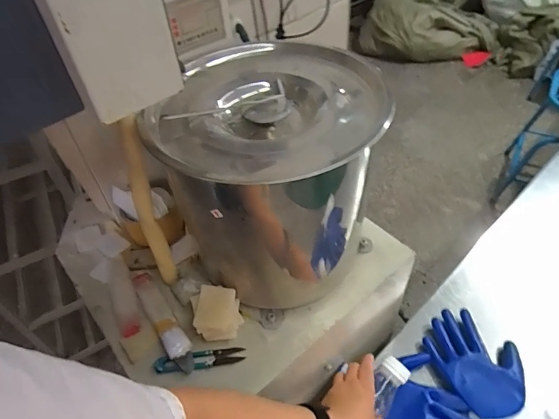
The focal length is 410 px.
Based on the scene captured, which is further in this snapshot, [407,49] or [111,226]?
[407,49]

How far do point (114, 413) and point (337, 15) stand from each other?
112.8cm

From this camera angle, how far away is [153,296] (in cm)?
55.0

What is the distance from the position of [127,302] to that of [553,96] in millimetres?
1724

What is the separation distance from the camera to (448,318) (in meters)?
0.68

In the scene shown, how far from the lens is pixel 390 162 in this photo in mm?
2184

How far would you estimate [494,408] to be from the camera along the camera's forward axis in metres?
0.58

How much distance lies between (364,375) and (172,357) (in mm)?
258

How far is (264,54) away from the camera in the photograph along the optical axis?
50.7cm

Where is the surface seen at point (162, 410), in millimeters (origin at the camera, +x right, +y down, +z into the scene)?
(-91, 157, 317)

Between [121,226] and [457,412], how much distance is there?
57.3 centimetres

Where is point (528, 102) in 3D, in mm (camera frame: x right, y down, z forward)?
(1384, -595, 2262)

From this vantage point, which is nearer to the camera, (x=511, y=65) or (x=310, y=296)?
(x=310, y=296)

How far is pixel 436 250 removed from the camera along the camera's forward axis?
1594 millimetres

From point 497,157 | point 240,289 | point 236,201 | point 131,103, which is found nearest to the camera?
point 131,103

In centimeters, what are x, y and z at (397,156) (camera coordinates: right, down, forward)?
(63.6, -28.8, 219.9)

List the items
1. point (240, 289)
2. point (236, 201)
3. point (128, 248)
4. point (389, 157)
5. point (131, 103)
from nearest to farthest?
point (131, 103) → point (236, 201) → point (240, 289) → point (128, 248) → point (389, 157)

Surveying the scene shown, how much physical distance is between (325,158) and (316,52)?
0.616 ft

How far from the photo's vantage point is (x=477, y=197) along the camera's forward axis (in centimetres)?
182.7

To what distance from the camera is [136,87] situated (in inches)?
10.69

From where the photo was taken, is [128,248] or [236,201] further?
[128,248]

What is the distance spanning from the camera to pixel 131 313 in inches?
21.17

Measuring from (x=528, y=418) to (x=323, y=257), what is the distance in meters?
0.38
